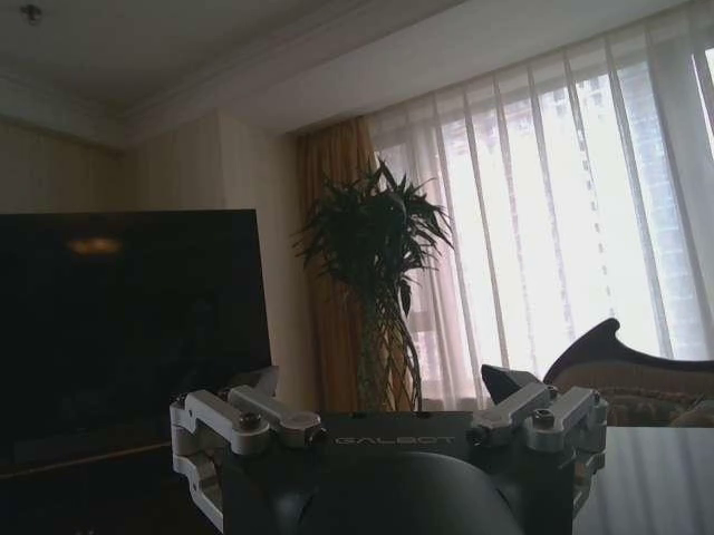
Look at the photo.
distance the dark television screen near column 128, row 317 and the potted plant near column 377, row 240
3.7 feet.
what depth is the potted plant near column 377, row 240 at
6.3 feet.
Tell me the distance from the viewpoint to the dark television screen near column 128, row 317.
6.3 feet.
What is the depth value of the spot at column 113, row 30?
6.4 feet.
